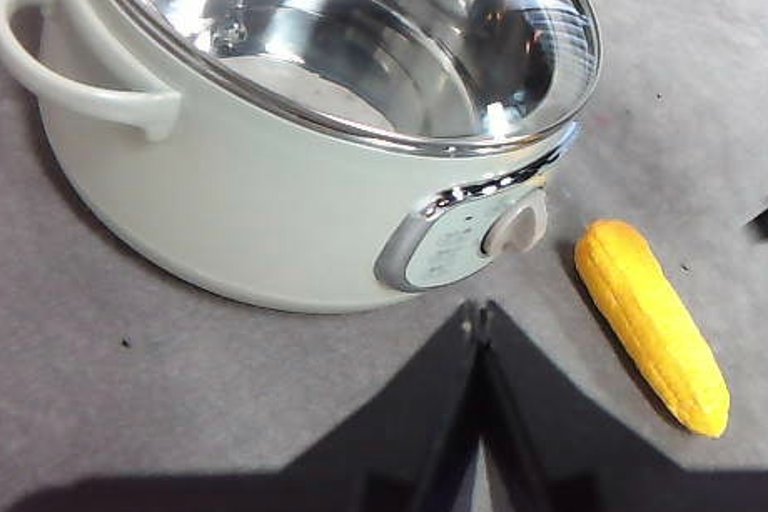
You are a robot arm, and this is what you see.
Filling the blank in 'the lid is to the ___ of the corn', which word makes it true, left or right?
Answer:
Left.
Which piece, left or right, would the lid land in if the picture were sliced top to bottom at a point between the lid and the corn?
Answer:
Left.
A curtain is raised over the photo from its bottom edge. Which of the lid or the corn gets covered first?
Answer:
The corn.
